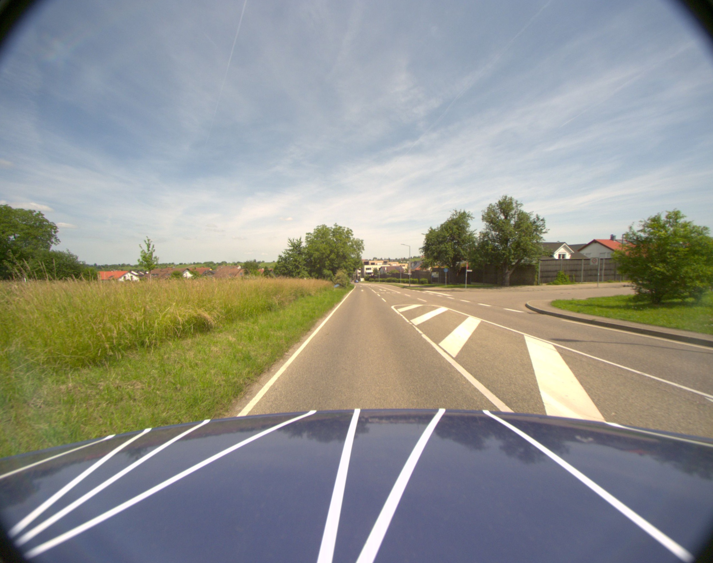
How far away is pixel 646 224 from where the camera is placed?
39.3ft

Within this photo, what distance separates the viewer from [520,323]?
962 centimetres

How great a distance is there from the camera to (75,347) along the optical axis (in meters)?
3.34

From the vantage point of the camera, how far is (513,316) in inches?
458

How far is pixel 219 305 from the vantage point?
7170 millimetres

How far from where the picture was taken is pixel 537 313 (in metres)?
11.9

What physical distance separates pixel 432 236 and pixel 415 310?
29.9 meters

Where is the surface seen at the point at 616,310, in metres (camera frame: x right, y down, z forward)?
(12.87, 1.31, 12.46)

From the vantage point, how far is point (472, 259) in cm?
3480

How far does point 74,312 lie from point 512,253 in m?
33.1

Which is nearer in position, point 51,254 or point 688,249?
point 688,249

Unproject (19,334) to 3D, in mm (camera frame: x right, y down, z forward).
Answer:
(-4464, 667, 3304)

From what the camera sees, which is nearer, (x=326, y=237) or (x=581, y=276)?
(x=581, y=276)

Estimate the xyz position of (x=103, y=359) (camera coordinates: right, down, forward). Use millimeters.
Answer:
(-3478, 1026, 3428)

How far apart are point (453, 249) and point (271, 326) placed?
35.2 meters

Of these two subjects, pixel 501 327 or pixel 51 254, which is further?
pixel 51 254

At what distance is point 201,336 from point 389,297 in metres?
18.2

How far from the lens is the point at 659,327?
26.1 feet

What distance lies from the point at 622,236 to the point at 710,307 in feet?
13.5

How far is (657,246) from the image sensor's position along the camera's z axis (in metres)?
11.1

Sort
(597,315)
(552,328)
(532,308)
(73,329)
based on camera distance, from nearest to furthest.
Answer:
(73,329) < (552,328) < (597,315) < (532,308)

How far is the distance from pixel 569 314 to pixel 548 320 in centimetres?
209

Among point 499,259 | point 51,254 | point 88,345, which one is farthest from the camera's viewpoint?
point 51,254
